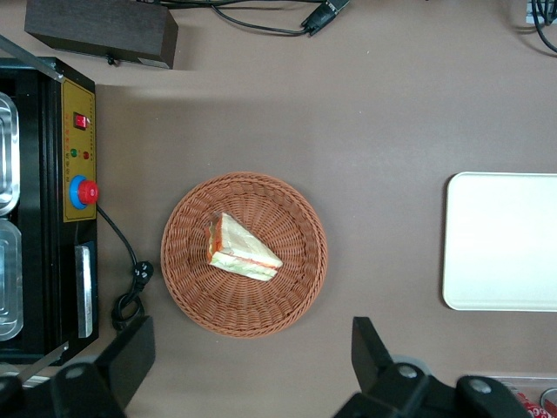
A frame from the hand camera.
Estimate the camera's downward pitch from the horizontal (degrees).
Around 88 degrees.
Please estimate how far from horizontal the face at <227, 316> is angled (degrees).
Around 46 degrees.
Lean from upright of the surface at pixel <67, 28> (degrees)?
Around 89 degrees.
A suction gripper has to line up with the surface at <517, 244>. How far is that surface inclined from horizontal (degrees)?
Around 0 degrees.
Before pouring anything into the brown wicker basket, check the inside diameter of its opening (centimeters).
Around 28 cm.
